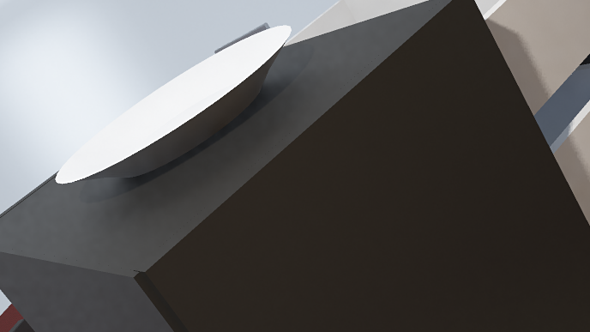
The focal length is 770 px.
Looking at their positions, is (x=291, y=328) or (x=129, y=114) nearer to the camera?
(x=291, y=328)

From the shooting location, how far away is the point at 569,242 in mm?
471

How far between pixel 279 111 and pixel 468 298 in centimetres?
14.5

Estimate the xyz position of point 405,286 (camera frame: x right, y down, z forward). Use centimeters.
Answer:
(5.6, 6.2, 39.4)

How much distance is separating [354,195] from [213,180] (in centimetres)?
7.0

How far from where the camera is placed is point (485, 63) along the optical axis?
0.44m

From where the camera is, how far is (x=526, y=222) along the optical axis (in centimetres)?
44.9

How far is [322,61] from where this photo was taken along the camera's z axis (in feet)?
1.55

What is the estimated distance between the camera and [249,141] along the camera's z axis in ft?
1.32

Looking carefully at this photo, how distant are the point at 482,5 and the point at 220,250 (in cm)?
44.7

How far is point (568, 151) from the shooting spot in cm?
50.7

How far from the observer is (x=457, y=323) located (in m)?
0.41

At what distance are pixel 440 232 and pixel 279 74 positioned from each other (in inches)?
6.35

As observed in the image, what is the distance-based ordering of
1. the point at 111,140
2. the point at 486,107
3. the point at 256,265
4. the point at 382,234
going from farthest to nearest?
the point at 111,140 → the point at 486,107 → the point at 382,234 → the point at 256,265

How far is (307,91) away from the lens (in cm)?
42.7

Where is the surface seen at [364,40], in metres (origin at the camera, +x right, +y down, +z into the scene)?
(0.041, -0.074, 0.457)

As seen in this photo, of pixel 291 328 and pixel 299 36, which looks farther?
pixel 299 36

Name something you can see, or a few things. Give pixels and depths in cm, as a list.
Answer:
- plate [177, 110]: 56.3 cm
